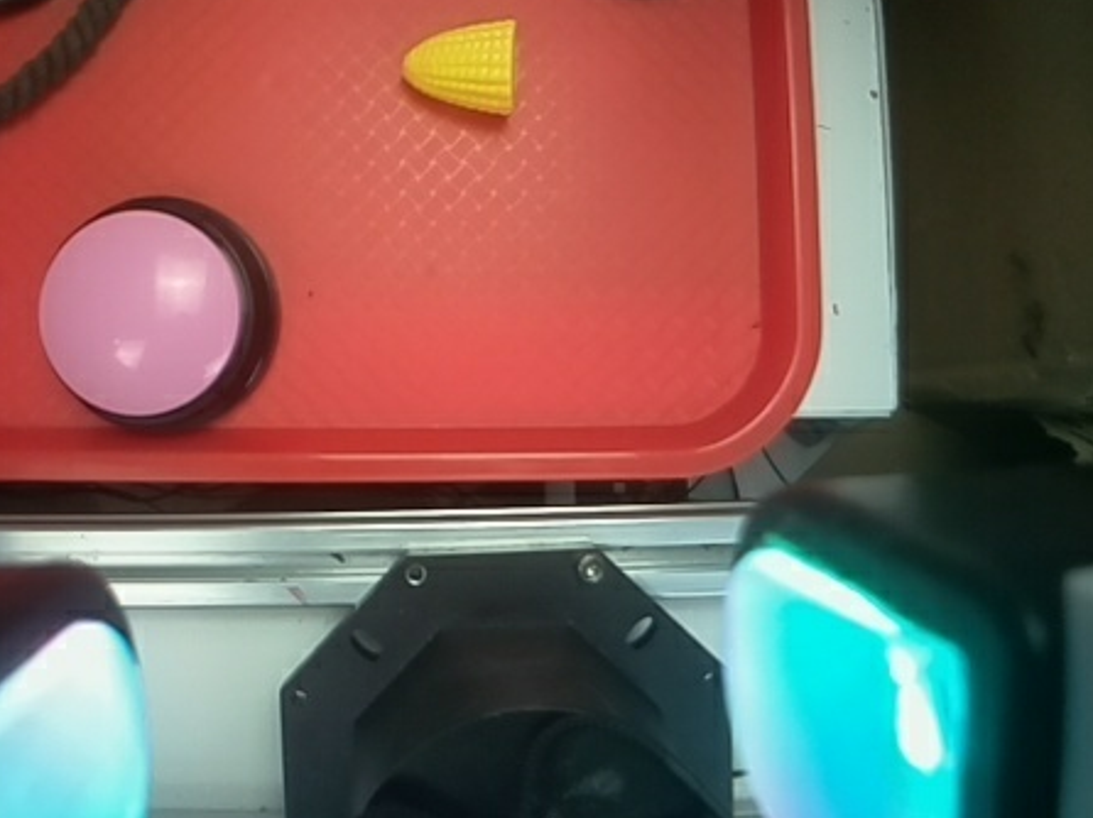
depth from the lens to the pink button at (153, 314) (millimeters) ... 268
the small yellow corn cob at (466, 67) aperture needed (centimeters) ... 2.8
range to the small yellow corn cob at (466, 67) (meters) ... 0.288
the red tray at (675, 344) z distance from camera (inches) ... 12.1
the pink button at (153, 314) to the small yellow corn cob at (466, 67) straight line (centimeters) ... 13.9
